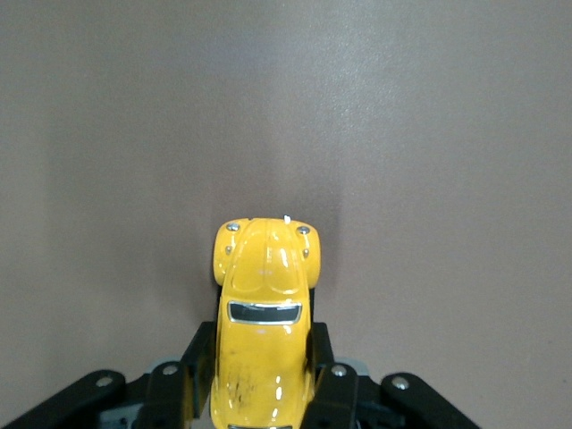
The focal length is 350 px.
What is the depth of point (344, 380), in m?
0.110
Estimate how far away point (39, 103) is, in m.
0.152
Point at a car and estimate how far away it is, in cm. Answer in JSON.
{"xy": [264, 258], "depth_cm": 13.7}
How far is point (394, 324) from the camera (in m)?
0.170
